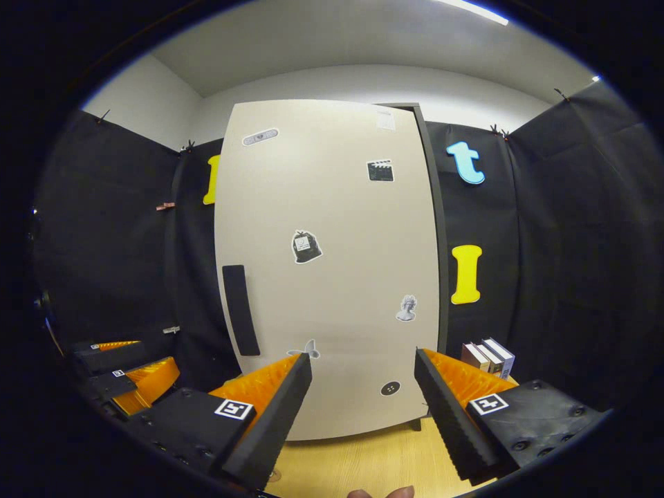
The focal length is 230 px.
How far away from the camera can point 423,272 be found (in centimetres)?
34.6

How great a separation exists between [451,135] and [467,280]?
84.0 centimetres

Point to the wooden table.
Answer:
[369,463]

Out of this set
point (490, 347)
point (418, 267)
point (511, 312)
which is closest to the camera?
point (418, 267)

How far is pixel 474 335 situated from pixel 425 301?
802 mm

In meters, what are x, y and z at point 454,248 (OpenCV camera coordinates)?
(0.534, -0.004, 0.864)

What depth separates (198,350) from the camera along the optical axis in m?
0.879

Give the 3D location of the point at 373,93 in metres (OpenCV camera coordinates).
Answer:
(0.213, -1.080, 1.013)

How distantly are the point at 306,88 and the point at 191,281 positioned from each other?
1417 mm

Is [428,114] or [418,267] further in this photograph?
[428,114]

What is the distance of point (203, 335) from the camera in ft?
2.918

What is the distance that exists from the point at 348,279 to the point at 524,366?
1.118m

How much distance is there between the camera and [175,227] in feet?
2.971

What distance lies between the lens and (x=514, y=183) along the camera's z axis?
2.667ft

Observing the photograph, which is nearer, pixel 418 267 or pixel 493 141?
pixel 418 267

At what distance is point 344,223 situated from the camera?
34.0cm

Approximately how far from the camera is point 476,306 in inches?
32.91

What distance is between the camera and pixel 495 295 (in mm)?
820
